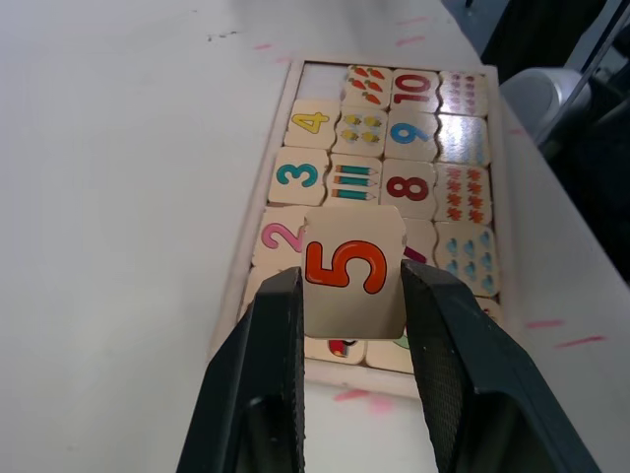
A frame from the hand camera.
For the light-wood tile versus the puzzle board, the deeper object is the puzzle board.
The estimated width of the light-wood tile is 2.5 centimeters.
